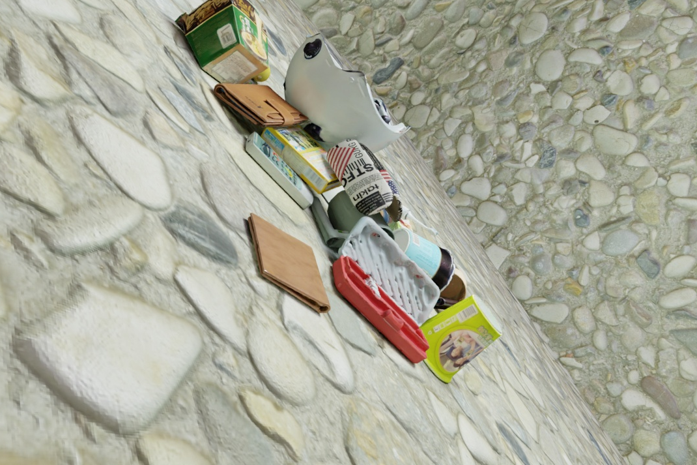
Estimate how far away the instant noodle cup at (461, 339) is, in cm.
98.9
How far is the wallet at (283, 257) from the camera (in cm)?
71.0
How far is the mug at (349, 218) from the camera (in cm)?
96.4
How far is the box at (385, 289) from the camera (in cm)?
90.1
